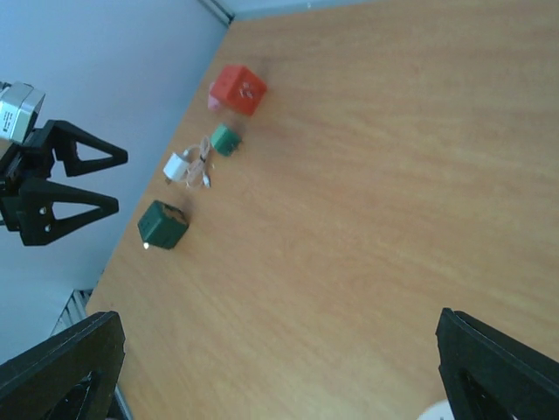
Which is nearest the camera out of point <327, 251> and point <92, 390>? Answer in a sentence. That's point <92, 390>.
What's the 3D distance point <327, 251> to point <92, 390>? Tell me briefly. Somewhere around 0.324 meters.
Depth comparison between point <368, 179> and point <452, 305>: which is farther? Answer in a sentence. Point <368, 179> is farther.
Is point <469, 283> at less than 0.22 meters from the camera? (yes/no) No.
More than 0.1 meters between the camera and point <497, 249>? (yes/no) Yes.
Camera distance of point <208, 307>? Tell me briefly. 0.485 meters from the camera.
